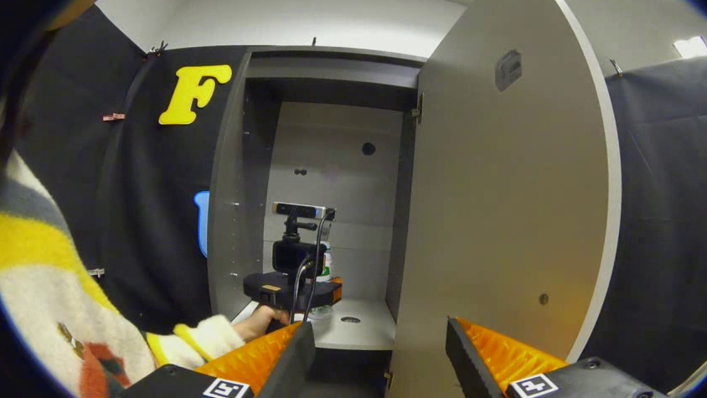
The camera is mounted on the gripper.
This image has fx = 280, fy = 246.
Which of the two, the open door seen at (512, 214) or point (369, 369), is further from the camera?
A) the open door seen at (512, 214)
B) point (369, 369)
B) point (369, 369)

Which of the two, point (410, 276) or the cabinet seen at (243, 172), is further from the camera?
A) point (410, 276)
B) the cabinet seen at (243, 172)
B) the cabinet seen at (243, 172)

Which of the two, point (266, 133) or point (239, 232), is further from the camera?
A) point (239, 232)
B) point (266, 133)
B) point (266, 133)

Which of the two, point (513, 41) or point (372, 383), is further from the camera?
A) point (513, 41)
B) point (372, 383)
B) point (372, 383)

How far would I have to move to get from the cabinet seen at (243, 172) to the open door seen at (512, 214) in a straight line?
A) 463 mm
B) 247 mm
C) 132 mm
A) 463 mm

